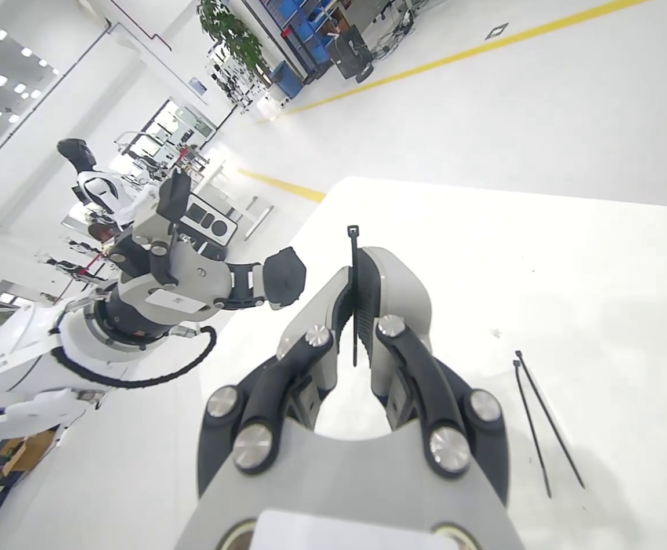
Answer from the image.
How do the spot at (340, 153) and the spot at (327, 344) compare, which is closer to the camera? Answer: The spot at (327, 344).
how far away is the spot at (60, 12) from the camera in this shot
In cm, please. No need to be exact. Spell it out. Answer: Four hundred sixty-seven centimetres.
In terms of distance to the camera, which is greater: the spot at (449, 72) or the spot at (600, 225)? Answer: The spot at (449, 72).
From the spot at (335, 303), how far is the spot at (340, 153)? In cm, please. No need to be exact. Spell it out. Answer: Two hundred sixty centimetres.
